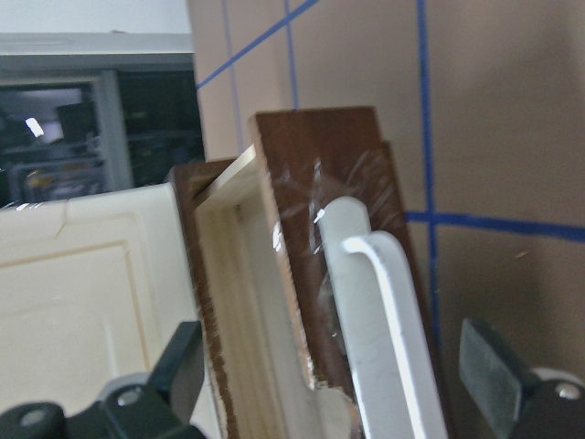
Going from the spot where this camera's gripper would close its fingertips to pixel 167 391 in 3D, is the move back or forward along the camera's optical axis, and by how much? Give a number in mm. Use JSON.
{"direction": "back", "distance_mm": 53}

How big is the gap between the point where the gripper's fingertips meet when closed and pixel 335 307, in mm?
46

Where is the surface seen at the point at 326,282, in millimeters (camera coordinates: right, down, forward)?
(13, 31, 210)

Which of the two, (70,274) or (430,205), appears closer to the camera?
(70,274)

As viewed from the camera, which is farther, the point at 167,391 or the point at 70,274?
the point at 70,274

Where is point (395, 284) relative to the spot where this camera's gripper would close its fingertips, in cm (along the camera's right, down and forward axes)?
(2.9, -1.0, 2.2)

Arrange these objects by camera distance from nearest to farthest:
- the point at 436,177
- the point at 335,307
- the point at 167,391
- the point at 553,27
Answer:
1. the point at 167,391
2. the point at 335,307
3. the point at 553,27
4. the point at 436,177

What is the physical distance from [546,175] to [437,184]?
0.314 ft

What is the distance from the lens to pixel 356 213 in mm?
216

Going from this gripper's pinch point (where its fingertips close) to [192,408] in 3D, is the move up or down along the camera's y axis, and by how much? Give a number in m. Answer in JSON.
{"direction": "down", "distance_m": 0.018}

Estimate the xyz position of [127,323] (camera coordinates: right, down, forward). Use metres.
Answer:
(-0.122, 0.075, 0.303)

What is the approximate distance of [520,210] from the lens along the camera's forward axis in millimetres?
307

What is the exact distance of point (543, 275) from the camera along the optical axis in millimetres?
301

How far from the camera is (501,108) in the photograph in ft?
0.998

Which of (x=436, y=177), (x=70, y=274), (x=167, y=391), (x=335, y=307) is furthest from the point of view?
(x=436, y=177)

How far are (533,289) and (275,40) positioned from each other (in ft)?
1.463

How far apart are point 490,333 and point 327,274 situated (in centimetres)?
9.3

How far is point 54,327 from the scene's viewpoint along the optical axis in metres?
0.283

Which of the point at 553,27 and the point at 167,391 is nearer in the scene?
the point at 167,391

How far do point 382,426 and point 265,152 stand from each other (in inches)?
5.53

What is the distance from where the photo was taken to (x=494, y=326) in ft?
1.148

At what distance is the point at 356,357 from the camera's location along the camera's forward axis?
19.8 centimetres

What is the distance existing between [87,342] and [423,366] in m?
0.227

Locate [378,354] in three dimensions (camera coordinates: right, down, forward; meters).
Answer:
(0.037, 0.064, 0.199)

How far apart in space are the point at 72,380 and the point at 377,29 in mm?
379

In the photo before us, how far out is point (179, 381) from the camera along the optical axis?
113 millimetres

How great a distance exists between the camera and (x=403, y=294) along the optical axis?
181mm
